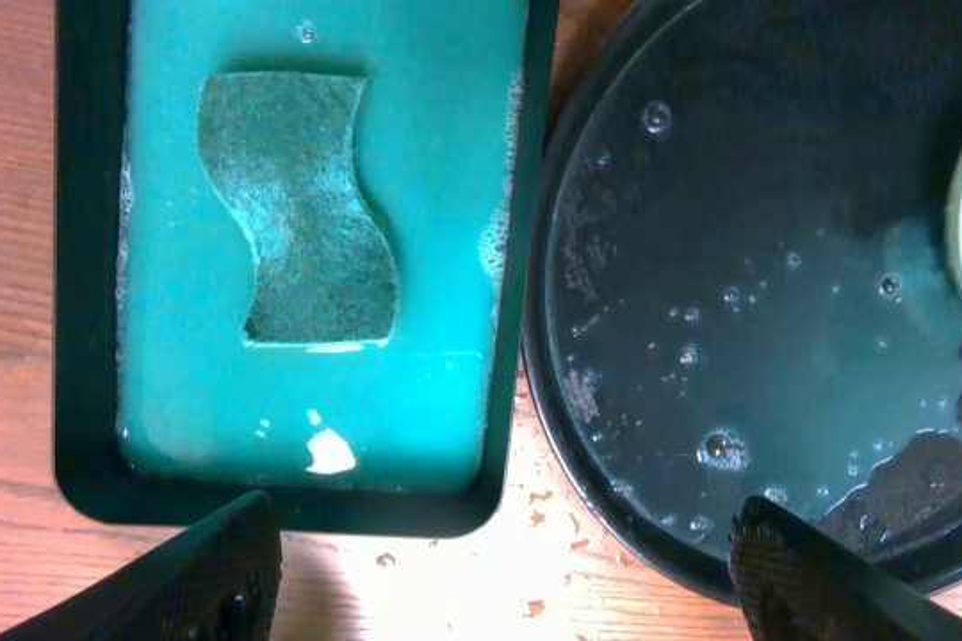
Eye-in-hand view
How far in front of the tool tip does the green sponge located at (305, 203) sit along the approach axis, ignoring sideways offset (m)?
The green sponge located at (305, 203) is 0.176 m ahead.

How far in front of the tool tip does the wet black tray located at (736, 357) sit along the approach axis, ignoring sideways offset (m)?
The wet black tray located at (736, 357) is 0.194 m ahead.

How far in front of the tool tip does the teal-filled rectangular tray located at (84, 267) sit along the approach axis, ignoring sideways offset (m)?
The teal-filled rectangular tray located at (84, 267) is 0.156 m ahead.

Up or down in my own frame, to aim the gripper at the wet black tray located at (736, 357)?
To aim directly at the wet black tray located at (736, 357), the end effector must shift, in its own frame, down.

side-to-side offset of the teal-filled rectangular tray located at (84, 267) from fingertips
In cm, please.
17.7 cm to the left, roughly.

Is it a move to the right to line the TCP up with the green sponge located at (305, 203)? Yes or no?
no

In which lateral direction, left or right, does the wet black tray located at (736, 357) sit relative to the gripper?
It's right for the wet black tray located at (736, 357).

